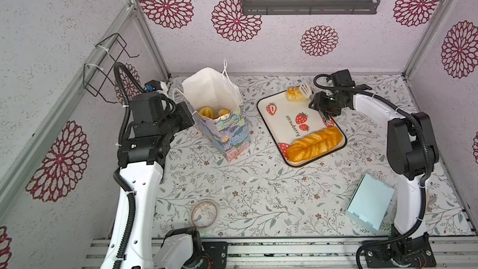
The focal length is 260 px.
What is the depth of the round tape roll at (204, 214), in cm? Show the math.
Physical span ≈ 8.7 cm
Opposite edges: (191, 214), (217, 214)
Apparent span = 217 − 191 = 26 px
Depth = focal length × physical span / apparent span = 260 × 8.7 / 26 = 87.0 cm
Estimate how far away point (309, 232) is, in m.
0.804
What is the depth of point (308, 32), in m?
1.116
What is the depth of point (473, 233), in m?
0.814
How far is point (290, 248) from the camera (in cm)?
77.2
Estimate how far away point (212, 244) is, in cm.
77.2
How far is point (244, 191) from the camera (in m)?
0.883
